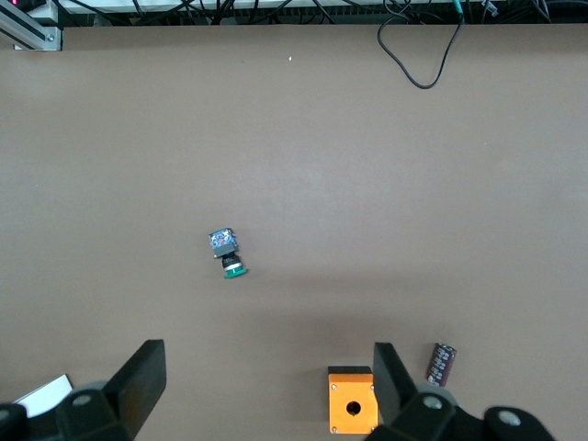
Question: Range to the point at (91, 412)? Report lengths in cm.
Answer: 10.1

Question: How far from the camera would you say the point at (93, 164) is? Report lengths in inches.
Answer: 24.0

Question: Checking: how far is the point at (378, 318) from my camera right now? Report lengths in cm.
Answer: 59.0

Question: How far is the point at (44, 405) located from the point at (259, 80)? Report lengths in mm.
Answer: 635

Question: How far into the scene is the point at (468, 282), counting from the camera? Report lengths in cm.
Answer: 58.3

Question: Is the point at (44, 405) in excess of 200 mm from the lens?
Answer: Yes.

